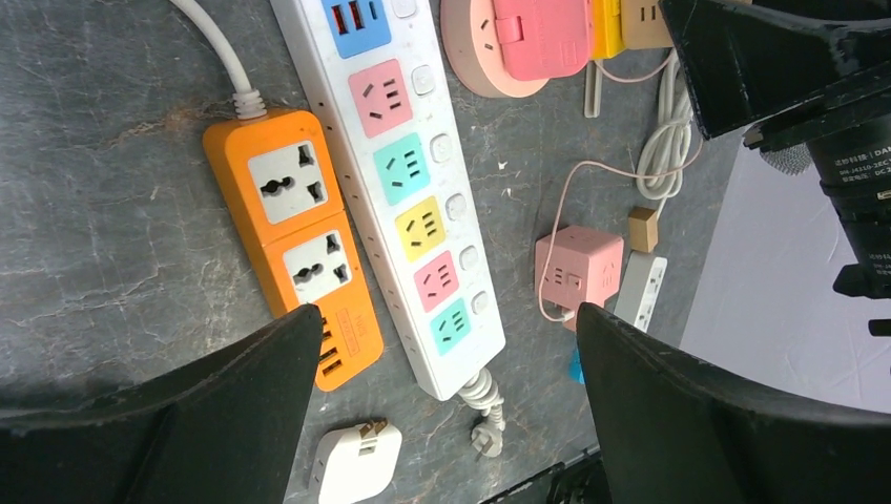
Query: To reach the small white adapter, does the pink cube socket need to go left or right, judging by the image?
Result: left
Query: Which side of the image would the pink cube socket move toward on its way to the long white power strip at (406,177), the left or the right?
Result: left
Query: which way from the orange power strip at (301,242) are the jaws in the image, right or left?
Result: right
